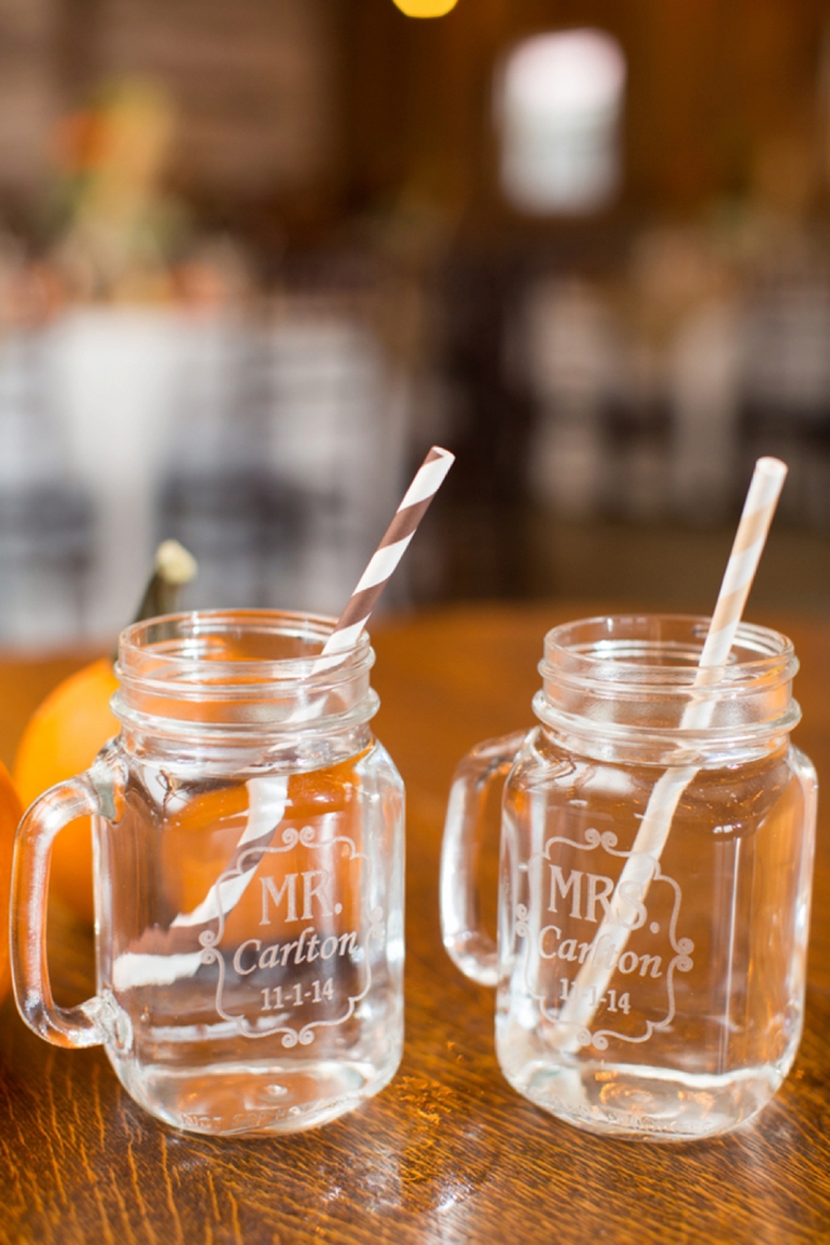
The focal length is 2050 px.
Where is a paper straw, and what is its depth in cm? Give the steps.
Pixel: (678, 775)
Endpoints: (572, 1046), (779, 463)
Apparent size = sqrt((779 - 572)**2 + (1046 - 463)**2) = 619 px
Physical size ~ 15.9 cm
Depth = focal length * physical size / apparent size = 2050 * 15.9 / 619 = 52.7 cm
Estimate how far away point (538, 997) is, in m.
0.55
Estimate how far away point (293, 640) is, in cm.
57.0
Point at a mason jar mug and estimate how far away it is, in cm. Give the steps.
Pixel: (232, 879)
Endpoints: (232, 1132), (235, 611)
Apparent size = sqrt((235 - 232)**2 + (1132 - 611)**2) = 521 px
Physical size ~ 13.6 cm
Depth = focal length * physical size / apparent size = 2050 * 13.6 / 521 = 53.5 cm
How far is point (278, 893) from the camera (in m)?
0.53
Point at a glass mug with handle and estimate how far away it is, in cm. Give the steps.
Pixel: (630, 914)
Endpoints: (634, 1133), (653, 616)
Apparent size = sqrt((653 - 634)**2 + (1133 - 616)**2) = 517 px
Physical size ~ 13.6 cm
Depth = focal length * physical size / apparent size = 2050 * 13.6 / 517 = 53.9 cm
